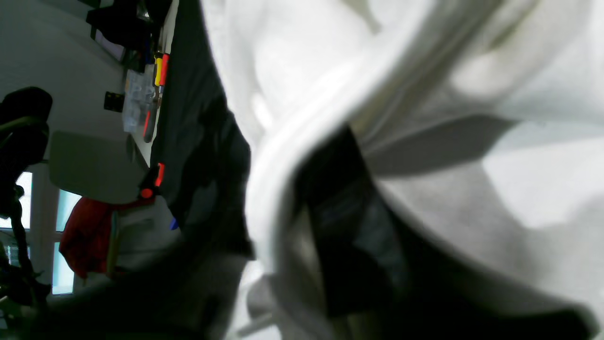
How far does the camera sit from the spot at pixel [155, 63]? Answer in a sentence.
In camera coordinates, the spot at pixel [155, 63] has a depth of 81.4 centimetres.

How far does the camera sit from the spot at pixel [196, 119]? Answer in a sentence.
In camera coordinates, the spot at pixel [196, 119] has a depth of 46.3 centimetres.

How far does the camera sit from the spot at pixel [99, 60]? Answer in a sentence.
In camera coordinates, the spot at pixel [99, 60] has a depth of 168.6 centimetres.

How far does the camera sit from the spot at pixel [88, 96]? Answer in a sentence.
In camera coordinates, the spot at pixel [88, 96] has a depth of 169.8 centimetres.

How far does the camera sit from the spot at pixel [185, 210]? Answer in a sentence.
In camera coordinates, the spot at pixel [185, 210] has a depth of 45.6 centimetres.

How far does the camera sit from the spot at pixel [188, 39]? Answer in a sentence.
In camera coordinates, the spot at pixel [188, 39] has a depth of 56.5 centimetres.

